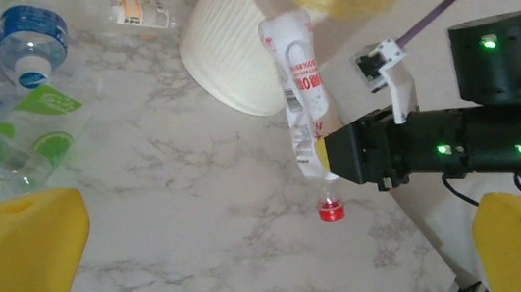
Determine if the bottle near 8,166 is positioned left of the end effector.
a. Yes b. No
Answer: a. Yes
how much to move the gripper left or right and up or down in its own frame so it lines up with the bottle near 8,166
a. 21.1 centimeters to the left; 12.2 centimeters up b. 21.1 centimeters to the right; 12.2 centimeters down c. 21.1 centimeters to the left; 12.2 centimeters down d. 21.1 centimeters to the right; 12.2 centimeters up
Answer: c. 21.1 centimeters to the left; 12.2 centimeters down
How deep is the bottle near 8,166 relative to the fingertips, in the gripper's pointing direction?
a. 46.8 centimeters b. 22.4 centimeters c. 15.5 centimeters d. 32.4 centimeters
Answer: c. 15.5 centimeters
